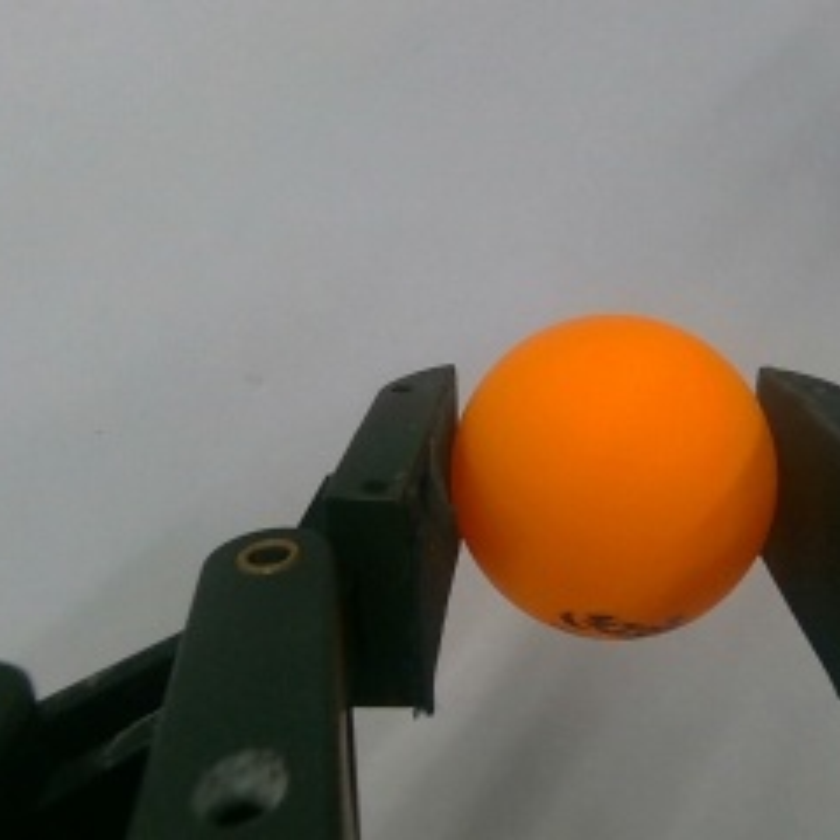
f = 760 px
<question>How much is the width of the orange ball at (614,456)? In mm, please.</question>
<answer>38 millimetres</answer>
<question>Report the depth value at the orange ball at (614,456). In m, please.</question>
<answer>0.082 metres</answer>
